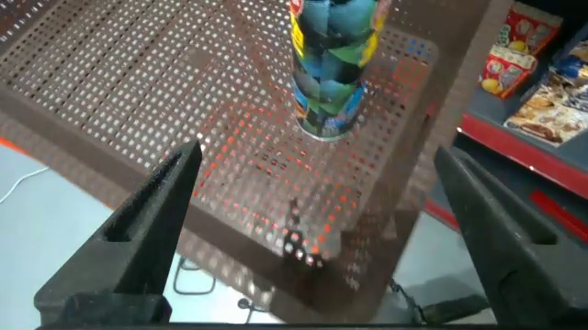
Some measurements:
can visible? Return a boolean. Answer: True
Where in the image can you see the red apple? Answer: Not visible
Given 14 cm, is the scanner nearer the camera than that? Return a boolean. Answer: Not in this picture
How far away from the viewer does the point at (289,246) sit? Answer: 28.0 cm
